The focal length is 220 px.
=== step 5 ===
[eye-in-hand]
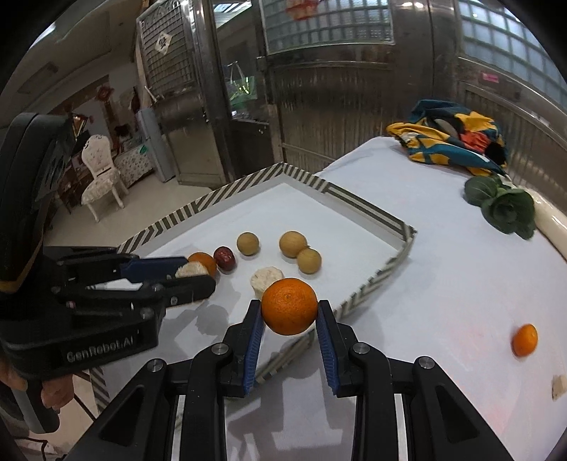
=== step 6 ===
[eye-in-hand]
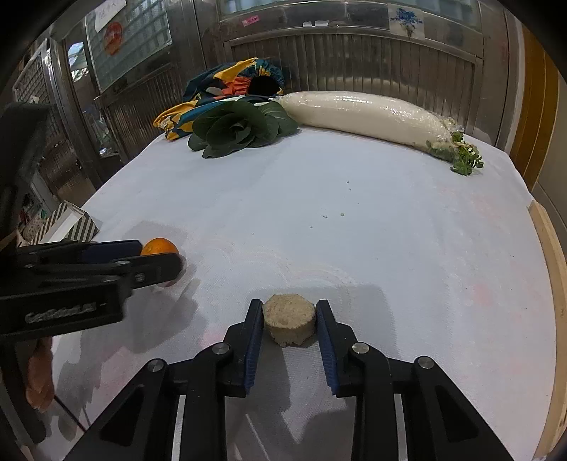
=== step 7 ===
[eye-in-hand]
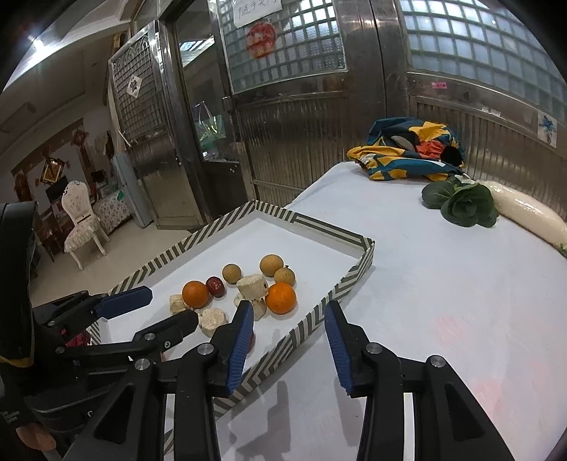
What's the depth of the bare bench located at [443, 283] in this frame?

212 millimetres

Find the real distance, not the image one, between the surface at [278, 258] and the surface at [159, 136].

1911 millimetres

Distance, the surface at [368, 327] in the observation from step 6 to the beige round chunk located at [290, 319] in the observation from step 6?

49 millimetres

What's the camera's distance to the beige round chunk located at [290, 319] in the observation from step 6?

108 millimetres

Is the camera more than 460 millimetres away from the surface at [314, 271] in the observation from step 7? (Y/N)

N

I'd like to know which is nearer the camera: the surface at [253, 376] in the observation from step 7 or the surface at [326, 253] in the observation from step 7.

the surface at [253, 376] in the observation from step 7

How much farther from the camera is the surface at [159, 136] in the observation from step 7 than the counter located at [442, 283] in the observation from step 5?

1292 millimetres

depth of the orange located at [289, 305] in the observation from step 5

108 millimetres

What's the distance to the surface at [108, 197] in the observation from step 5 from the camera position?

2465 millimetres

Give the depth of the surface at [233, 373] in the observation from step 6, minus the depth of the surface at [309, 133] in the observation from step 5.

-820 millimetres

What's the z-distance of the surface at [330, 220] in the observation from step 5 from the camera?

262 millimetres

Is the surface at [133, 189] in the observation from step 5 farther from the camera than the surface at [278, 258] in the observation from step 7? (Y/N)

Y

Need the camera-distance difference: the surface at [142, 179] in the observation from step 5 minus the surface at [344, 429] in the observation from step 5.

2527 millimetres

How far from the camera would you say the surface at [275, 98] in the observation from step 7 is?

750 millimetres

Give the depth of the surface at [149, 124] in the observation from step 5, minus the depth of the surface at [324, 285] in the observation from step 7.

1524 millimetres

